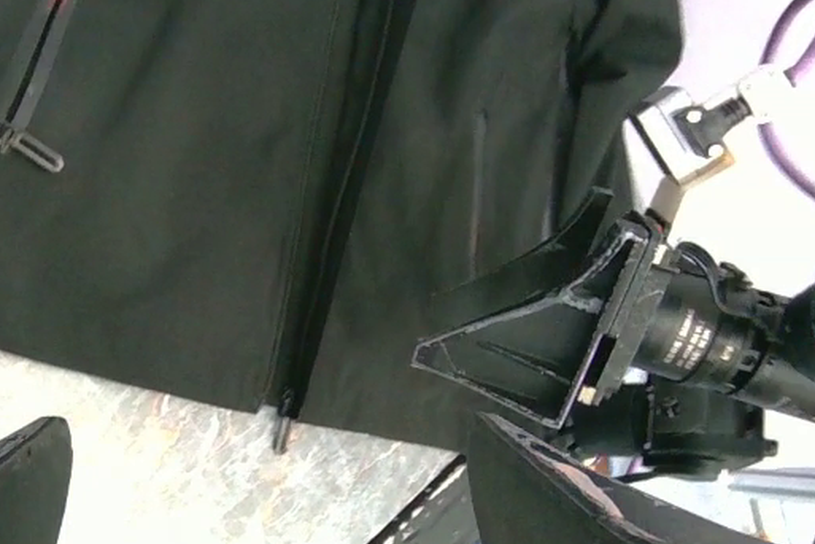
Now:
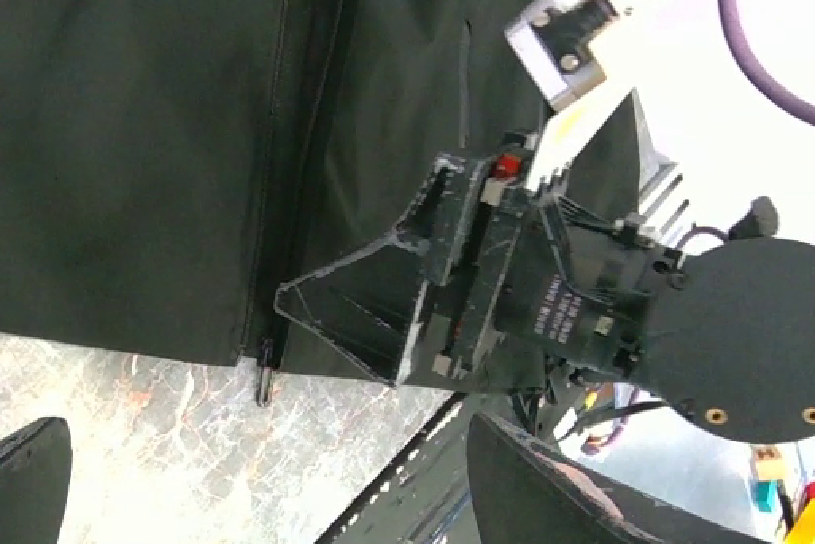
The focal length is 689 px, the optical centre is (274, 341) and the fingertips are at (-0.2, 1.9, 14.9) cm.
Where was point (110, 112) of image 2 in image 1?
[162, 173]
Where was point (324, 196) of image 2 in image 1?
[347, 259]
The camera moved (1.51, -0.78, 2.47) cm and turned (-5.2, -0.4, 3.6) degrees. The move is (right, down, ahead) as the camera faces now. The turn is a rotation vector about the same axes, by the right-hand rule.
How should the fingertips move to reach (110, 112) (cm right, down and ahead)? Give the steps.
In image 1: (162, 173)
Lens distortion: small
Corrected for the turn = (162, 173) rotated by (5.2, 0.4, -3.6) degrees = (151, 113)
Parallax in x = 151 − 110 = 41 px
Pixels from centre = 151 − 274 = -123 px
Depth = (focal length × move right − pixels from centre × move ahead) / parallax = (689 × 1.51 − (-123) × 2.47) / 41 = (1040.39 − (-303.81)) / 41 = 1344.2 / 41 = 32.8 cm
Right of the camera = (x − centre x) × depth / focal length = (110 − 274) × 32.8 / 689 = -7.8 cm
Down from the camera = (y − centre y) × depth / focal length = (112 − 341) × 32.8 / 689 = -10.9 cm
From the fingertips = (right, down, depth) − fingertips = (-7.8, -10.9, 32.8) − (-0.2, 1.9, 14.9) = (-7.6, -12.8, 17.9) cm
Between the fingers? no
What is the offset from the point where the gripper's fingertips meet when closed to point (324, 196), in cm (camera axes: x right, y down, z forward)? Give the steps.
In image 1: (347, 259)
Lens distortion: small
Corrected for the turn = (347, 259) rotated by (5.2, 0.4, -3.6) degrees = (346, 190)
Parallax in x = 346 − 324 = 22 px
Pixels from centre = 346 − 274 = 72 px
Depth = (focal length × move right − pixels from centre × move ahead) / parallax = (689 × 1.51 − 72 × 2.47) / 22 = (1040.39 − 177.84) / 22 = 862.55 / 22 = 39.2 cm
Right of the camera = (x − centre x) × depth / focal length = (324 − 274) × 39.2 / 689 = 2.8 cm
Down from the camera = (y − centre y) × depth / focal length = (196 − 341) × 39.2 / 689 = -8.2 cm
From the fingertips = (right, down, depth) − fingertips = (2.8, -8.2, 39.2) − (-0.2, 1.9, 14.9) = (3.0, -10.1, 24.3) cm
Between the fingers? no
